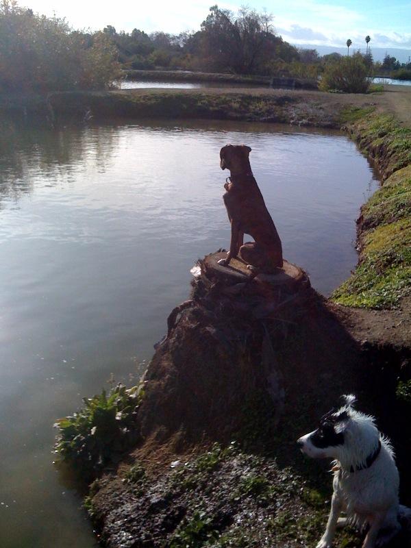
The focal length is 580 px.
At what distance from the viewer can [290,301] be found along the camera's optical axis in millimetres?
6398

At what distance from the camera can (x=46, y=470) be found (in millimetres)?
6422

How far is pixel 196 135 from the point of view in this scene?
32.2m

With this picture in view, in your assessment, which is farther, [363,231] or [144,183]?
[144,183]

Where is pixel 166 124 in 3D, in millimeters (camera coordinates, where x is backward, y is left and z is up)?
(-36906, 2524, 9593)

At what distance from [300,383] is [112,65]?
43610mm

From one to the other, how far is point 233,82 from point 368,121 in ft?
96.5

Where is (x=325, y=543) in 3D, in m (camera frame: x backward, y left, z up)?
(-4.16, -0.87, -1.95)

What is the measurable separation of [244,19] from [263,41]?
3803 mm

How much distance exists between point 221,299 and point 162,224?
8.96m

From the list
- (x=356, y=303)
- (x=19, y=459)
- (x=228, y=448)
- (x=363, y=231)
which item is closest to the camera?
(x=228, y=448)

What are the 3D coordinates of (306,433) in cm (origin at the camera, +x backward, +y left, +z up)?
(-540, -95, -149)

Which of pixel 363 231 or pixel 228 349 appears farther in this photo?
pixel 363 231

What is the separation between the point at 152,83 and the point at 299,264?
49.8 metres

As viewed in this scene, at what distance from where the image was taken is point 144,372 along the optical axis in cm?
786

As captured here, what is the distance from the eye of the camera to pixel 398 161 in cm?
2020

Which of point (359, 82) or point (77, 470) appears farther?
point (359, 82)

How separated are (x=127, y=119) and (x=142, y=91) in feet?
18.1

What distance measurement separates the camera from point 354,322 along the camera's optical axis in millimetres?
6680

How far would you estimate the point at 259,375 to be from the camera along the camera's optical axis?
20.0 feet

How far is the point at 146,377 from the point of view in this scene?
7.29 metres

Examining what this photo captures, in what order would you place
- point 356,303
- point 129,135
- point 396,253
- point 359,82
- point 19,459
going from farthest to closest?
1. point 359,82
2. point 129,135
3. point 396,253
4. point 356,303
5. point 19,459

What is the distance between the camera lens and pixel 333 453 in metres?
4.00
